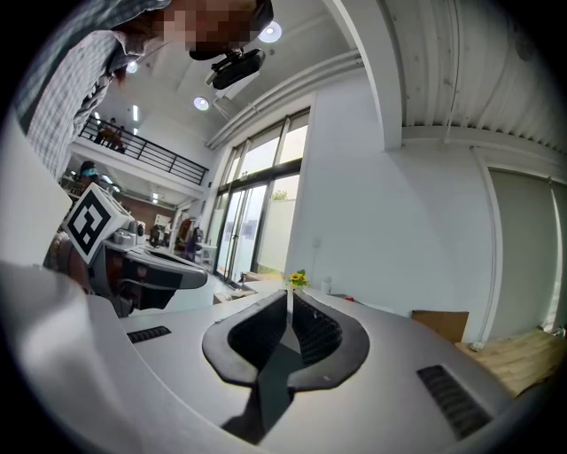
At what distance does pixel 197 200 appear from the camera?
513.7cm

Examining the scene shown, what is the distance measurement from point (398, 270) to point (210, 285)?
11.357 ft

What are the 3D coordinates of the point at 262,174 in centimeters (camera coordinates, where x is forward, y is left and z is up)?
(296.7, 60.2, 117.8)

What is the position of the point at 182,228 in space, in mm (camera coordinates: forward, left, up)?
(3889, 3657, -116)

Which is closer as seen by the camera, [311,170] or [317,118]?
[311,170]

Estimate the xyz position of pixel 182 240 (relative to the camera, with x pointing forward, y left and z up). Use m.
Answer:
(3.761, 3.510, -0.525)

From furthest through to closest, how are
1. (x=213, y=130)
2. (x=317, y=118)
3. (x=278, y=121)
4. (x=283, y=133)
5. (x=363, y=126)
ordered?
1. (x=213, y=130)
2. (x=278, y=121)
3. (x=283, y=133)
4. (x=317, y=118)
5. (x=363, y=126)

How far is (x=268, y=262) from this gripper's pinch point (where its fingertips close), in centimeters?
238.0

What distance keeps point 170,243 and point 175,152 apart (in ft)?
11.852

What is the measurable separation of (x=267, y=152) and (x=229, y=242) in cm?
253.6

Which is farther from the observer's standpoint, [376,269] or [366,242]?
[366,242]

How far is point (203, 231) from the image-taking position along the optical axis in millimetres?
3931

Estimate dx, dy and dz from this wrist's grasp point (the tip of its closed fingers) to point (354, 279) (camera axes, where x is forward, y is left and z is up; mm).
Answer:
(1072, -653, -482)

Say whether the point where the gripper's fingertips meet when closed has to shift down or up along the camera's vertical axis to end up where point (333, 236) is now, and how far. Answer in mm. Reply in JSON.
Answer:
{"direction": "down", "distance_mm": 72}

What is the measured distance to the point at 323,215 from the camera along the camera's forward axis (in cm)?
155.7

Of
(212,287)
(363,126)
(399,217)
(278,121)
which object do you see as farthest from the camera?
(278,121)

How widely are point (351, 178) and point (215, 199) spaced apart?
4.655 metres

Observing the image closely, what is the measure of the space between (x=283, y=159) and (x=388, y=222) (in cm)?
246.5

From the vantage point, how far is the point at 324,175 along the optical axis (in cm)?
167.4

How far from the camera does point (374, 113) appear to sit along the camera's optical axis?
1372mm

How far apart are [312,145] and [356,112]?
89.5 cm

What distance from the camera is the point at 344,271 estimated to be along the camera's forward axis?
1.262 m

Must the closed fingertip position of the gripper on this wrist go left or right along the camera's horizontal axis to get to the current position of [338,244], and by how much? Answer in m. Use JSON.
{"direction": "right", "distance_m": 0.541}

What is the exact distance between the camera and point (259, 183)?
3057mm

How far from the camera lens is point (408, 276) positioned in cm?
89.3

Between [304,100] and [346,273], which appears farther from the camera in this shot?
[304,100]

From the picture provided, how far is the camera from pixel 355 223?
130.5 centimetres
